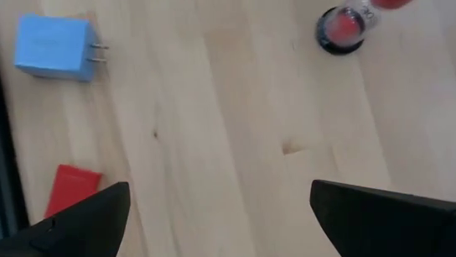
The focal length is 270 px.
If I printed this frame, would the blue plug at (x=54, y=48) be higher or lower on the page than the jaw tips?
Higher

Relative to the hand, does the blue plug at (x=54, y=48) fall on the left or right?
Left

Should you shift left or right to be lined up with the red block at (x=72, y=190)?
Left

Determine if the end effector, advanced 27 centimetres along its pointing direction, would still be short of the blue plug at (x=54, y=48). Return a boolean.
False

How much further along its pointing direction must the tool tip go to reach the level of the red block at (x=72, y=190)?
105 millimetres

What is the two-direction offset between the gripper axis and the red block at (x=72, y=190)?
Left: 117 millimetres / down: 58 millimetres

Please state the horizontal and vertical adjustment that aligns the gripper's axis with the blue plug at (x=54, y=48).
Left: 129 millimetres / up: 54 millimetres

